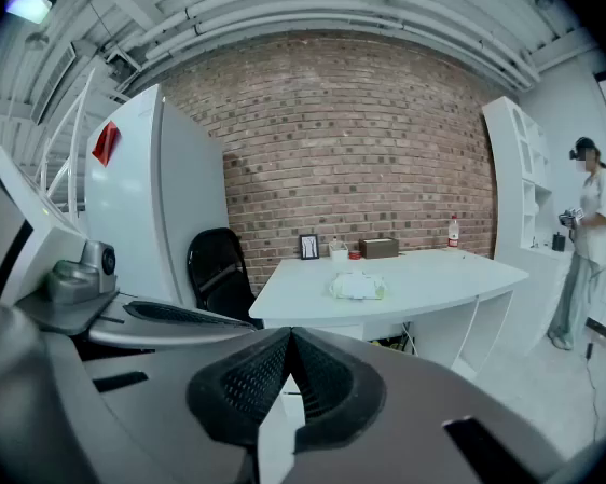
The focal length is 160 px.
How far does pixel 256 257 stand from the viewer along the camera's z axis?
99.8 centimetres

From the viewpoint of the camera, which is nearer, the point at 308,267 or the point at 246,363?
the point at 246,363

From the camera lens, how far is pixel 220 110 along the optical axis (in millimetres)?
850

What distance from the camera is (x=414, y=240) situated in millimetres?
961

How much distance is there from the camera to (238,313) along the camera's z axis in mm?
717

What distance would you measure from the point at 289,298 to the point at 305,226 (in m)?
0.531

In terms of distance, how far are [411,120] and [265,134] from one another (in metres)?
0.955

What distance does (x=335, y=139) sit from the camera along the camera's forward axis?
881mm

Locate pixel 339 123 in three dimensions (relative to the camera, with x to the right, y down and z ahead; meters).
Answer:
(0.222, -0.718, 0.863)

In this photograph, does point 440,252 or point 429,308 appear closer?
point 429,308

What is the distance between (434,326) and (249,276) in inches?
44.96

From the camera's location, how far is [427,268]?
640 millimetres

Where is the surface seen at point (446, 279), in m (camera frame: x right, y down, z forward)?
(0.560, 0.138, 0.508)

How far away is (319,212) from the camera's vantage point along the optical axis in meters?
0.951

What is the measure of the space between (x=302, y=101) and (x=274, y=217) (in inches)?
29.59

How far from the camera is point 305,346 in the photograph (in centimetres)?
8.7

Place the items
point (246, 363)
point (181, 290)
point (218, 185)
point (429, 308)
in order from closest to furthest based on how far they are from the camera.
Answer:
point (246, 363), point (429, 308), point (181, 290), point (218, 185)
